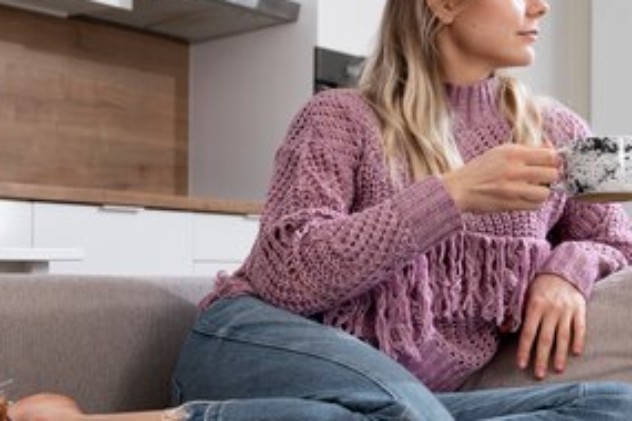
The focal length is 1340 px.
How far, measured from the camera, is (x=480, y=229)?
1.96 metres

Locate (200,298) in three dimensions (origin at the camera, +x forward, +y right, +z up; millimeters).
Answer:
(2131, -182, -139)

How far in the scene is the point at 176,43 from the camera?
5171 mm

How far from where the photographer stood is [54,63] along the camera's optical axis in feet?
15.3

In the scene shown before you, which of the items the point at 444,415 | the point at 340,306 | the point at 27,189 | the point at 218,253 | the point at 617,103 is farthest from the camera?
the point at 617,103

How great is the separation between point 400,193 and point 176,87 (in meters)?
3.50

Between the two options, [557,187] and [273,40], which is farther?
[273,40]

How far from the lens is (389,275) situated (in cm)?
186

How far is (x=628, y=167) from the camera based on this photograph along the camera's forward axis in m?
1.65

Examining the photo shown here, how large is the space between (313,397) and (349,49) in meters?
3.47

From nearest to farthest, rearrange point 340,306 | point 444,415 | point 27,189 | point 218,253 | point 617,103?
point 444,415
point 340,306
point 27,189
point 218,253
point 617,103

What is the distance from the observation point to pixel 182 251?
4096 mm

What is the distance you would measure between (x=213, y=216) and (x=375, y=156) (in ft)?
7.66

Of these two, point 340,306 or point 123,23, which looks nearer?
point 340,306

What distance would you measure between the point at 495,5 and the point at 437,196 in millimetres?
454

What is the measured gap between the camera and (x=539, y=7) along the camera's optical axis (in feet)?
6.96

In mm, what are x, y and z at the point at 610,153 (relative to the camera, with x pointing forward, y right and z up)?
(1650, 368, 70)

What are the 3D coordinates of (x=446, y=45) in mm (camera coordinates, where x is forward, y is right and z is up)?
(2107, 208, 262)

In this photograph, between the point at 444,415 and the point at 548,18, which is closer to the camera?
the point at 444,415

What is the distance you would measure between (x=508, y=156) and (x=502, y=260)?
0.86ft

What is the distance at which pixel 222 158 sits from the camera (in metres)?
5.10

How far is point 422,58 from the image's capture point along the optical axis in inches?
82.0

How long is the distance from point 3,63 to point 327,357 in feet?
10.2
